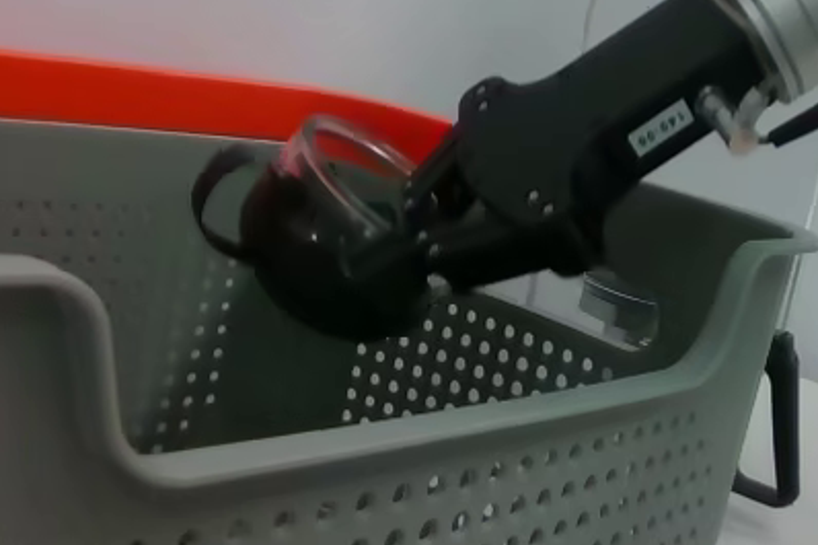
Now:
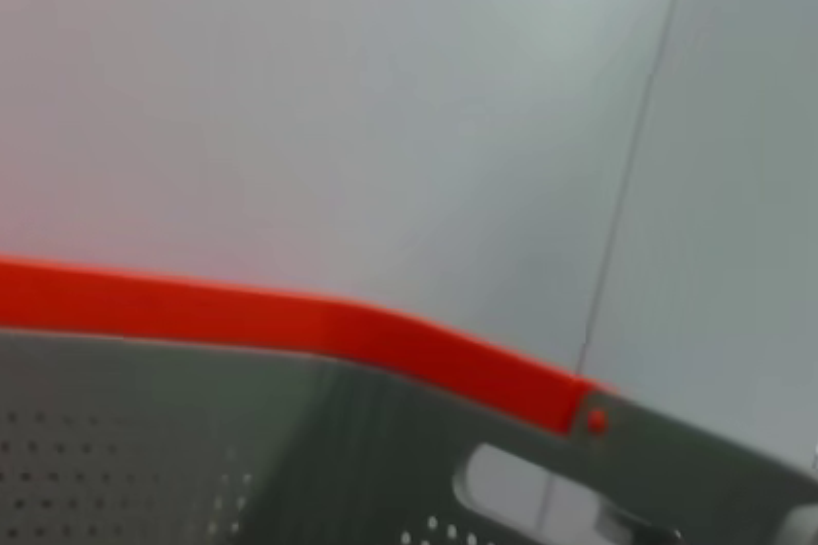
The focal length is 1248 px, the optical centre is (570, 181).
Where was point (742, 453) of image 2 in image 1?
[703, 207]
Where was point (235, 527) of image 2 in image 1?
[225, 307]
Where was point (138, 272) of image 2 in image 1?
[105, 60]
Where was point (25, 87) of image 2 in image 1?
out of view
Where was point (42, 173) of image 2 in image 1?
out of view
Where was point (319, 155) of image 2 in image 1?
out of view
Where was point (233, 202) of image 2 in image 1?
out of view
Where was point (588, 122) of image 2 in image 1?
out of view
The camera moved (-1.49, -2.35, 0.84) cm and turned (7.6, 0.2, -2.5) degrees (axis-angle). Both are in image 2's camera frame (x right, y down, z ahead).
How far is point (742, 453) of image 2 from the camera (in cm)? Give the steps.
Same point in image 1: (703, 207)
Lens distortion: small
Corrected for the turn = (703, 207) rotated by (-7.6, -0.2, 2.5) degrees = (695, 380)
Disparity in y = 380 − 453 = -73 px
Pixels from centre = 380 − 181 = 199 px
Depth = (focal length × move down − pixels from centre × move ahead) / disparity = (1248 × (-2.35) − 199 × 0.84) / (-73) = (-2932.8 − 167.16) / (-73) = -3099.96 / (-73) = 42.5 cm
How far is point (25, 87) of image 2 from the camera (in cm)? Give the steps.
Same point in image 1: out of view, so can't triangulate
Depth by eye ≈ 44.0 cm
